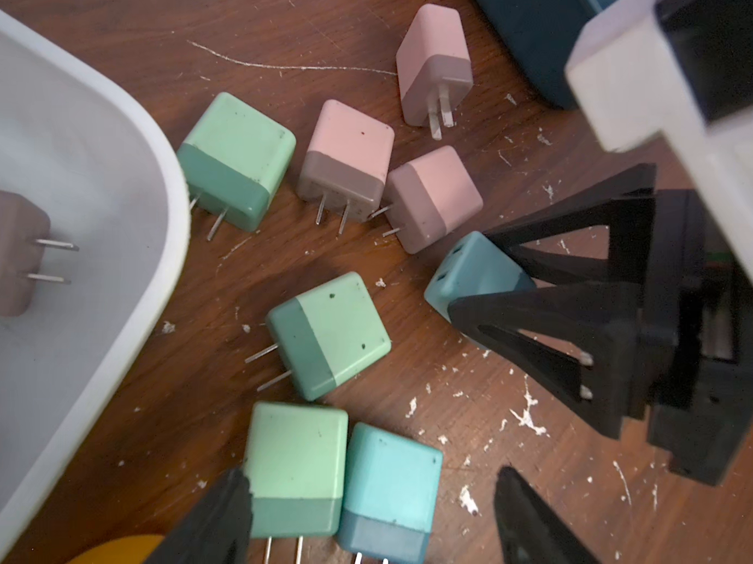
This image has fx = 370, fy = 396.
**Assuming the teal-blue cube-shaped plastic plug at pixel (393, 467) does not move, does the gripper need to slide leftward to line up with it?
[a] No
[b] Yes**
a

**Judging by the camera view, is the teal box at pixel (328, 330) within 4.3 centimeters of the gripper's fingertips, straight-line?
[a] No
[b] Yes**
a

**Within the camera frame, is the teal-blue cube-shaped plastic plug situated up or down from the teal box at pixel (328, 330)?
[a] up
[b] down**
b

